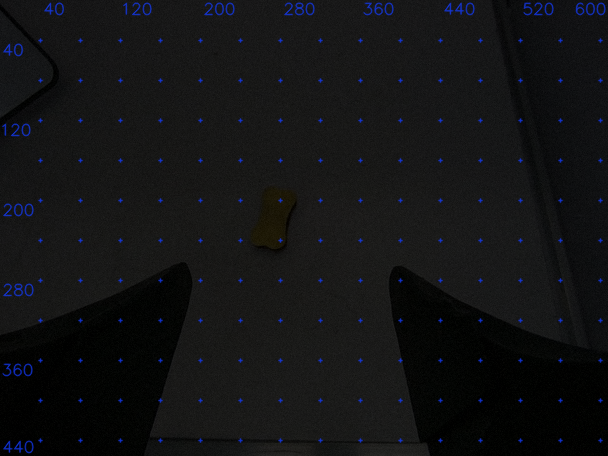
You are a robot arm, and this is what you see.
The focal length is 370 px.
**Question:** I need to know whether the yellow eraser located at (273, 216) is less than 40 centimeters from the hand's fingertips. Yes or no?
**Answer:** Yes

